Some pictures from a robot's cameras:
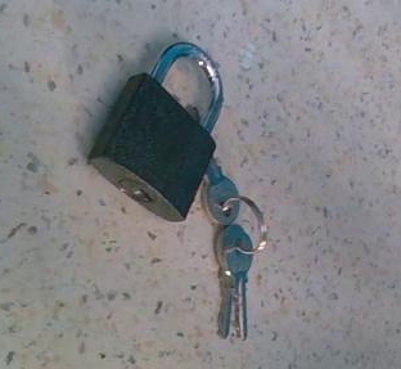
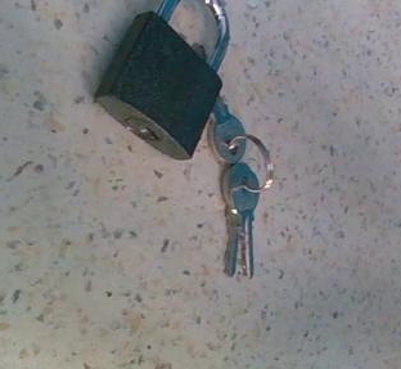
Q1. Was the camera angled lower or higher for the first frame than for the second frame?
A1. higher

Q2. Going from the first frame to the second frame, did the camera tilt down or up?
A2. down

